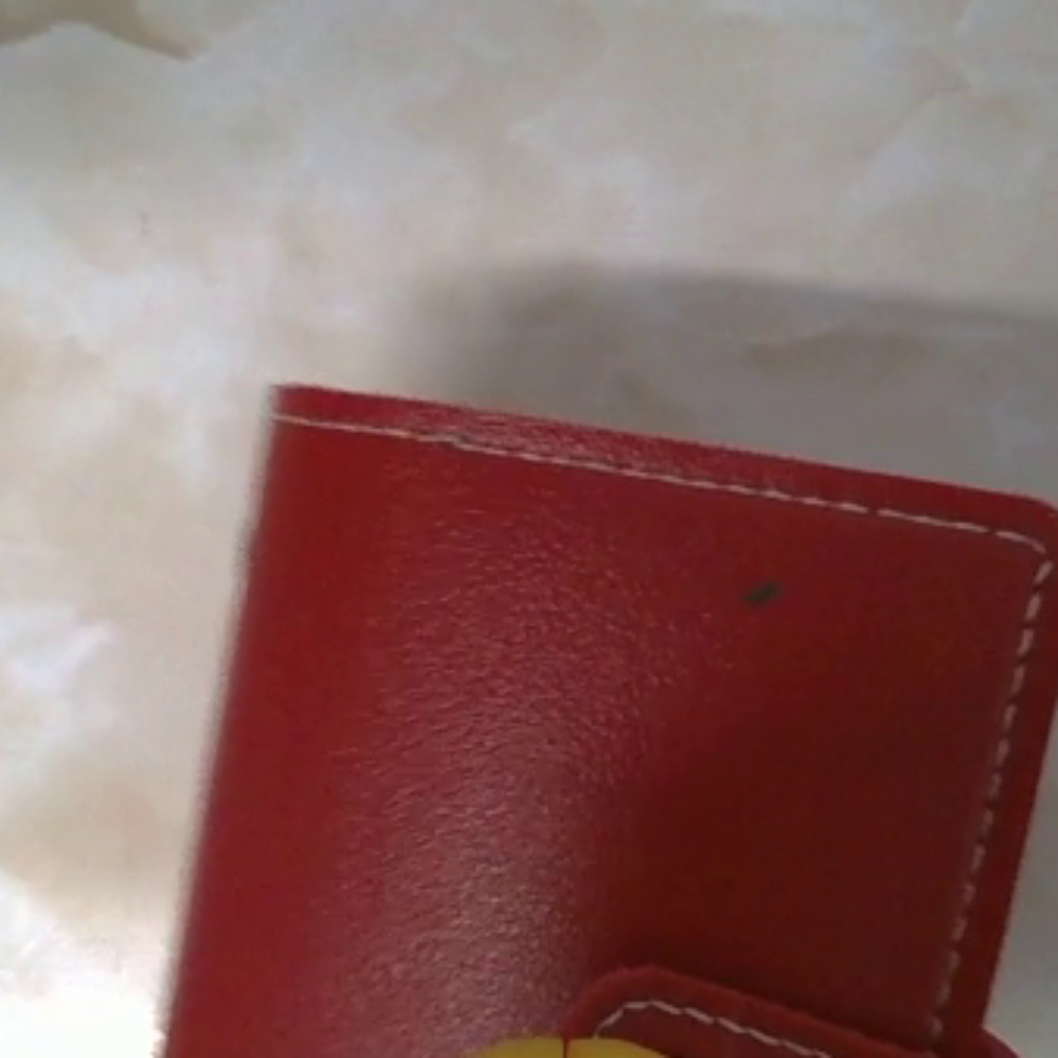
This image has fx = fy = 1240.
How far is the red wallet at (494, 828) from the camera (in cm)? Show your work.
Actual size ≈ 6.9 cm
Edges: (215, 786), (1004, 907)
Size in the image = sqrt((1004 - 215)^2 + (907 - 786)^2) = 798 px
Depth = focal length * actual size / size in the image = 1240 * 6.9 / 798 = 10.7 cm
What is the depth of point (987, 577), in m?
0.095
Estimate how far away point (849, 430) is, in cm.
14.2
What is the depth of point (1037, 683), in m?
0.095
